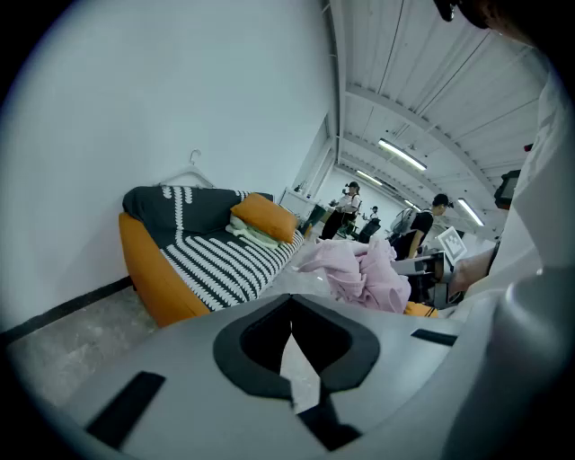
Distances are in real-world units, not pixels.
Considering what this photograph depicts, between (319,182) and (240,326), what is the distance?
437.4 cm

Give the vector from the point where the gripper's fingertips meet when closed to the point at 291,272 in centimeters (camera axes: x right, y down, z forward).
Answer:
(3.7, 43.8, 142.3)

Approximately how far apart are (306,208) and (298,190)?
0.430m

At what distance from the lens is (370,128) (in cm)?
219.9

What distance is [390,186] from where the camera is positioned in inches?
155.84

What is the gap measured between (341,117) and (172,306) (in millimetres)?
3473

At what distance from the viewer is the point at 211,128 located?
0.605 m

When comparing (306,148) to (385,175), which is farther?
(385,175)

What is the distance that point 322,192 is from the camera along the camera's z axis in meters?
4.420

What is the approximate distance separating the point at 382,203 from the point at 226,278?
520.9cm

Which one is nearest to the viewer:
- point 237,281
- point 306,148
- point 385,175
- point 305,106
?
point 237,281

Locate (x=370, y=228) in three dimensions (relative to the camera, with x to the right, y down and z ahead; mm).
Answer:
(2217, -50, 3295)

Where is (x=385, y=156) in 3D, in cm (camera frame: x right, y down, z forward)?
(248.9, -187.4, 274.3)

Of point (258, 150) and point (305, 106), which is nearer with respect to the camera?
point (258, 150)

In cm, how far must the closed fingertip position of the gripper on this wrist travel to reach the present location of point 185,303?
35.7

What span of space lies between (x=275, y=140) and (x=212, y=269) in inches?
49.04

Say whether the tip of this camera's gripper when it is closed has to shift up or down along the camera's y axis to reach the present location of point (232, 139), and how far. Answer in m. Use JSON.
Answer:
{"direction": "up", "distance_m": 0.669}

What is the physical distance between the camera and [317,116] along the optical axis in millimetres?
1588

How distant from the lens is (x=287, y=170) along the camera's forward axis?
1.746 metres

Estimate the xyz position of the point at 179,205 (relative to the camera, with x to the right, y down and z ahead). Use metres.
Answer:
(-0.587, -0.137, 0.614)

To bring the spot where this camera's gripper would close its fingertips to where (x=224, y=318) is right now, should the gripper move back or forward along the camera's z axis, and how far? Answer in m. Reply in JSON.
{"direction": "back", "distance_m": 0.038}

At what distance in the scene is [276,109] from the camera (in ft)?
3.021

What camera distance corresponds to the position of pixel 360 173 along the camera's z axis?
411.5cm

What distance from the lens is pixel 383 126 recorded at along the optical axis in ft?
6.294

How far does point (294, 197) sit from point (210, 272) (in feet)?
5.627

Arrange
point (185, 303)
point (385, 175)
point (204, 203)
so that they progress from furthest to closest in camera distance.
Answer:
point (385, 175) > point (204, 203) > point (185, 303)
